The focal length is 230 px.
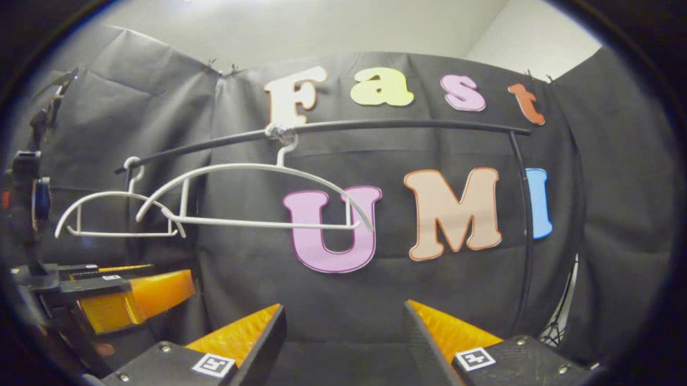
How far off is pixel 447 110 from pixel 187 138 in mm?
977

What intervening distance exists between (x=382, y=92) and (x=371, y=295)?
0.815 meters

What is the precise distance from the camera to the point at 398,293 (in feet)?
1.964

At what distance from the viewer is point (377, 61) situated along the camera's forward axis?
0.856m

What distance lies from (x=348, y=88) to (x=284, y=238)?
26.92 inches

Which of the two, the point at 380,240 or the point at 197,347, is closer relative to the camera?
the point at 197,347

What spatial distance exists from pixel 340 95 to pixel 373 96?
0.411 feet

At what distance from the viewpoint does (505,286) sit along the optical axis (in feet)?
1.823

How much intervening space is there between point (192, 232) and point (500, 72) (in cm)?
164.3

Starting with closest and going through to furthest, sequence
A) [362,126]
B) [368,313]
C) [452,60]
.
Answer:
1. [362,126]
2. [368,313]
3. [452,60]

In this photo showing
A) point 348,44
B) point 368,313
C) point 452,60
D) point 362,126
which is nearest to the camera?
point 362,126

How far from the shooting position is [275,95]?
81.6 cm

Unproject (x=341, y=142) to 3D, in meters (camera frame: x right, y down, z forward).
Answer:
(-0.008, -0.191, 0.723)

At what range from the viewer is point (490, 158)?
2.172 feet

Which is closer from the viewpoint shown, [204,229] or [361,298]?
[361,298]

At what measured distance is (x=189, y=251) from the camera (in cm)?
60.8

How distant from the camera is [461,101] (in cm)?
76.1

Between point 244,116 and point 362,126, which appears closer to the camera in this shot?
point 362,126

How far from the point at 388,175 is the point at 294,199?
0.306m

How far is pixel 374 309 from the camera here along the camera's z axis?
0.595 m

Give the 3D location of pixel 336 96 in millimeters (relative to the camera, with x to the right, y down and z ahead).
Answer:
(-27, -426, 796)

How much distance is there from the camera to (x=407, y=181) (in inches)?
25.19

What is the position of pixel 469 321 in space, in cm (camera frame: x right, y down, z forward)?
(43.0, 47.2, 54.6)
